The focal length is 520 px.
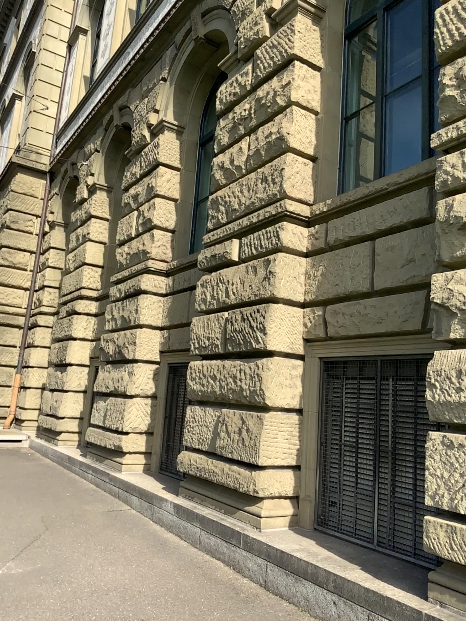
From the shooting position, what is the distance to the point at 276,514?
4.57m

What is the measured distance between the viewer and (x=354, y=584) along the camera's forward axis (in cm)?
339

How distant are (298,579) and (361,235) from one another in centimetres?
280

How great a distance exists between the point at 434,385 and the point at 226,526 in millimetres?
2489

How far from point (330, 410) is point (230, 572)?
5.32 ft

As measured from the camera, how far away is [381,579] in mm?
3400

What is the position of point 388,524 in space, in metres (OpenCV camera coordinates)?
(1.23, 1.73, 4.10)

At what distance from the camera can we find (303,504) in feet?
15.5

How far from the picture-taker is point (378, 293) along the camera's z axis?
429cm

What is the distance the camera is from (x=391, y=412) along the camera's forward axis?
4.27 metres

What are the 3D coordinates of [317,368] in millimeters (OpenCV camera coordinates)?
(807, 610, 4902)

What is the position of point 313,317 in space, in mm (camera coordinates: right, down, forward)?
(760, 131, 4895)

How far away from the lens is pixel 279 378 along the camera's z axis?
15.6 ft

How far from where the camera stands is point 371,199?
4.53 m

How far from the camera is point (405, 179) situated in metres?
4.24

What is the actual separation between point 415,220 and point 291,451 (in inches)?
87.9
